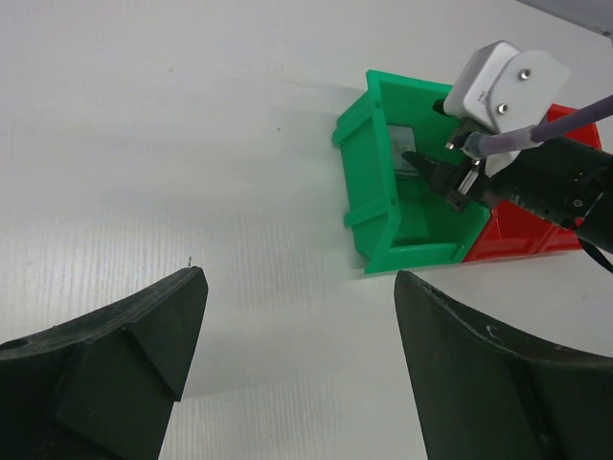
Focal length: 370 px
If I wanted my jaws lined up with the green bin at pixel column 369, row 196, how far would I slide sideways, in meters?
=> 0.058 meters right
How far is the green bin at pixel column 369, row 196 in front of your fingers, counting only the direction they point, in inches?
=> 6.2 inches
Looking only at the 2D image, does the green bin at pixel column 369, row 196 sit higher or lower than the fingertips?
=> higher
